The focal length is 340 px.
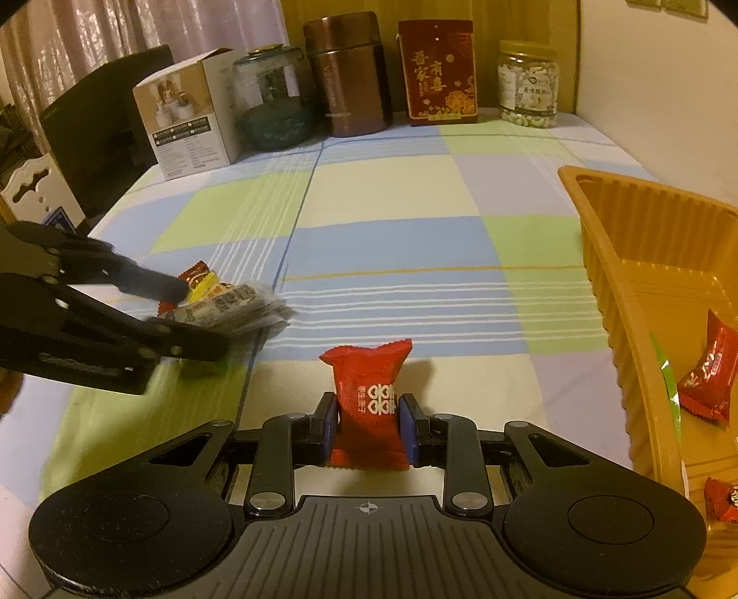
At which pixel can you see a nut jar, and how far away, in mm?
[528,83], 385 mm

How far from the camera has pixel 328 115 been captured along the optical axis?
0.462m

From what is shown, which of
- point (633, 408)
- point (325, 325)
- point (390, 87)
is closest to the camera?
point (633, 408)

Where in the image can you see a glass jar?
(272,99)

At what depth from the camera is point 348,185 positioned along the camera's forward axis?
361mm

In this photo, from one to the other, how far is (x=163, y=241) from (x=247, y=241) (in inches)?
5.07

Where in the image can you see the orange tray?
(599, 239)

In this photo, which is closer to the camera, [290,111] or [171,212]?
[171,212]

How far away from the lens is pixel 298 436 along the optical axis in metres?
0.093

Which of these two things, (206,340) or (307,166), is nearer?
(206,340)

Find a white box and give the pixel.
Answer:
(189,113)

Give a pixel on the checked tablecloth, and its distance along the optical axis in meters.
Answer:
(392,193), 0.335 meters

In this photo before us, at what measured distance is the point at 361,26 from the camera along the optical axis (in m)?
0.353

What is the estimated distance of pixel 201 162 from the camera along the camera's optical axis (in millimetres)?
466

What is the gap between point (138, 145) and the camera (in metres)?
0.601

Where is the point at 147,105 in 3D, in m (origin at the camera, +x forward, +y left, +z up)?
(0.378, 0.340, 0.332)

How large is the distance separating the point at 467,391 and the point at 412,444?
0.304 feet

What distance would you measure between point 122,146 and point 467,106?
75.5 cm

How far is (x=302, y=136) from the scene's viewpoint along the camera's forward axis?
47.3 centimetres

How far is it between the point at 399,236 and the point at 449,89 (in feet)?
1.028

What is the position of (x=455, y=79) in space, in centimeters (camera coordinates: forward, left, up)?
(40.3, -12.9, 34.9)

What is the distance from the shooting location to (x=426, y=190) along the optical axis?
331mm

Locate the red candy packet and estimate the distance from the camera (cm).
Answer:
[369, 394], 13.9 cm
